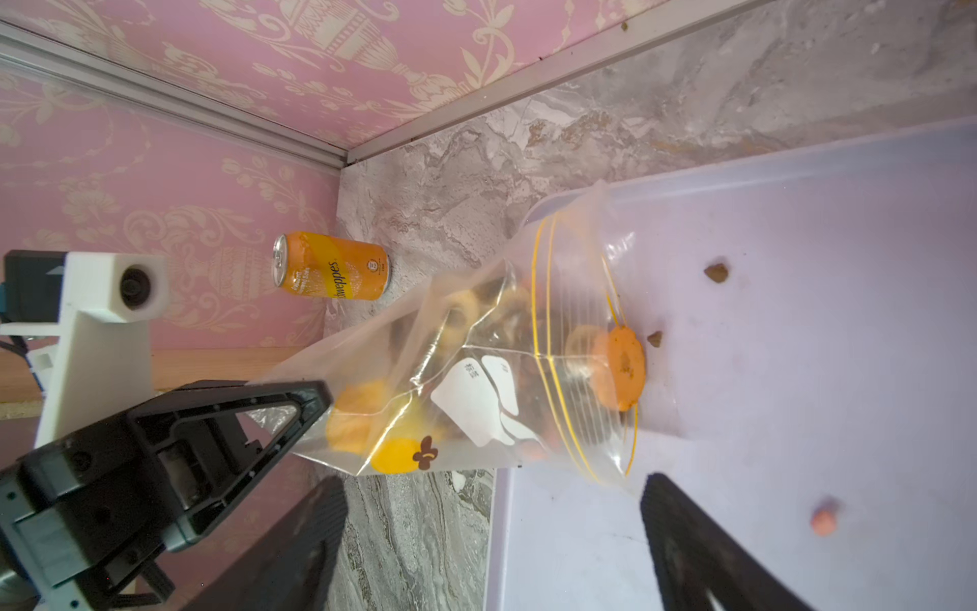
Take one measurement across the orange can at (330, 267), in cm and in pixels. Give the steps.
True size ≈ 6.1 cm
Edges: (327, 297), (335, 238)
Size in pixels = √((335 − 327)² + (297 − 238)²) = 60 px
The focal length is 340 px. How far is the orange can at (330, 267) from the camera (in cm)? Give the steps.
Distance = focal length × true size ÷ size in pixels = 340 × 6.1 ÷ 60 = 34.6 cm
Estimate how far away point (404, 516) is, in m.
0.37
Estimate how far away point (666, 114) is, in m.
0.20
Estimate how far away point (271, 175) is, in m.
0.56
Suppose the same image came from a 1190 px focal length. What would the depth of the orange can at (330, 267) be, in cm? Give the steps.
Distance = focal length × true size ÷ size in pixels = 1190 × 6.1 ÷ 60 = 121.0 cm
